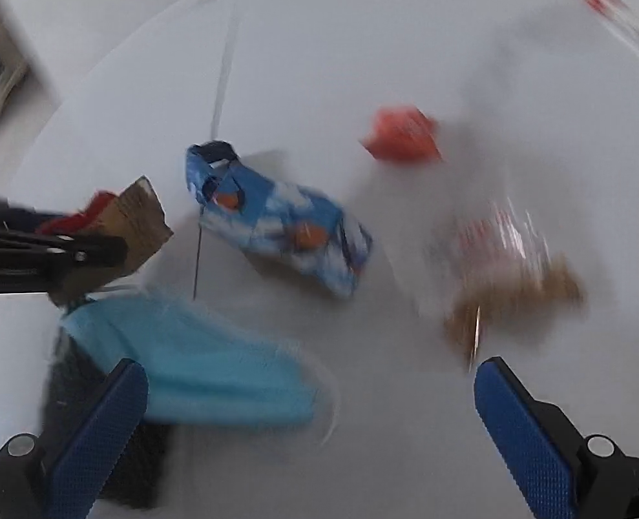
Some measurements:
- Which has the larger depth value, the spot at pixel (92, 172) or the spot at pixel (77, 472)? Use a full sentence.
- Checking the spot at pixel (92, 172) against the spot at pixel (77, 472), the farther from the camera turns out to be the spot at pixel (92, 172).
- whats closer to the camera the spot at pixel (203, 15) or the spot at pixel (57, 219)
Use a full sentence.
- For the spot at pixel (203, 15) versus the spot at pixel (57, 219), closer to the camera is the spot at pixel (57, 219).
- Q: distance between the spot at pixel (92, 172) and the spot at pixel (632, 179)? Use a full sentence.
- From the spot at pixel (92, 172) to the spot at pixel (632, 179) it is 49.6 cm.
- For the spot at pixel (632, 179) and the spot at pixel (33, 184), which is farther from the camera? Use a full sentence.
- Comparing how far the spot at pixel (632, 179) and the spot at pixel (33, 184) are from the camera, the farther is the spot at pixel (33, 184).
